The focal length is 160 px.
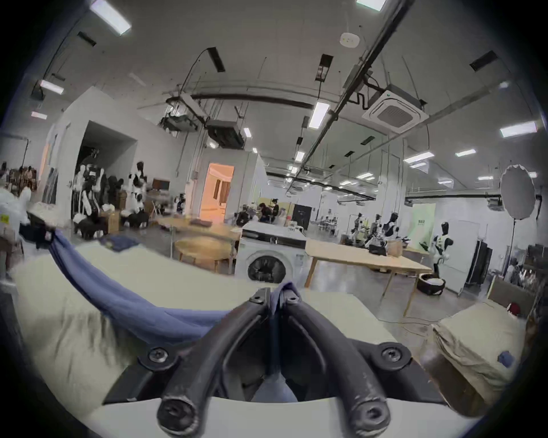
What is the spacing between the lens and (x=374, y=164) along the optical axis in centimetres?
681.8

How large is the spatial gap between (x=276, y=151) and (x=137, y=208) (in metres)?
7.288

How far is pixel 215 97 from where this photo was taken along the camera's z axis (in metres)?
3.253

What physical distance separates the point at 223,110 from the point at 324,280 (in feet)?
24.401

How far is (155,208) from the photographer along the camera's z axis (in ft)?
12.338

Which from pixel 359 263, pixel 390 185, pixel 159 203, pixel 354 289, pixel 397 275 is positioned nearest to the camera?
pixel 359 263

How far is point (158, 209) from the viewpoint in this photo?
378.4cm

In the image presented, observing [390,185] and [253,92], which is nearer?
[253,92]

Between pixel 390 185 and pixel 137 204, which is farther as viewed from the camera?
pixel 390 185

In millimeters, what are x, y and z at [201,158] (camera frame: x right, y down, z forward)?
(-3004, -2506, 6023)

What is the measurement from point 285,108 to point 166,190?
5.653 meters

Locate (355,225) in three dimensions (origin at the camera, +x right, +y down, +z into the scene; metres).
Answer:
(3.325, 0.240, 6.124)

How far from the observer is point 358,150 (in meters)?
7.848

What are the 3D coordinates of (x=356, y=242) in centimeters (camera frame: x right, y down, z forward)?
(317.1, 90.7, 570.5)

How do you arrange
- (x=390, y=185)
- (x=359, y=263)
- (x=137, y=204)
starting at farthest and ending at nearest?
(x=390, y=185) → (x=137, y=204) → (x=359, y=263)

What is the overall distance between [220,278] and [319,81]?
18.539ft

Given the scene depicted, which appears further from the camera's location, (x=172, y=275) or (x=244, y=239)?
(x=244, y=239)

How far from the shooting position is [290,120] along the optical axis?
6615 mm

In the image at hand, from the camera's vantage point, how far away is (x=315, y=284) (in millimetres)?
2527

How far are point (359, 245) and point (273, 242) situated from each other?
5.051m

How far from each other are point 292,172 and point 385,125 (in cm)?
607.7

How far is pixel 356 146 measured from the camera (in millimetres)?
7452

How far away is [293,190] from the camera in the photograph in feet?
27.227
